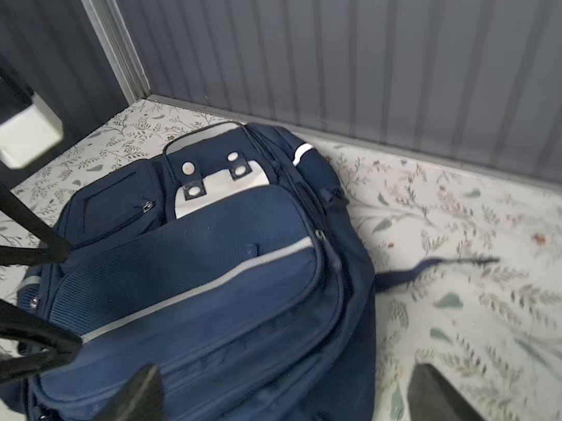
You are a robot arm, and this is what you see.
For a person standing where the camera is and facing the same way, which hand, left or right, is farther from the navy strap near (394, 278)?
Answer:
left
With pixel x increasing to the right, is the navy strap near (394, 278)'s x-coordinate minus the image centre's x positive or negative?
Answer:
positive
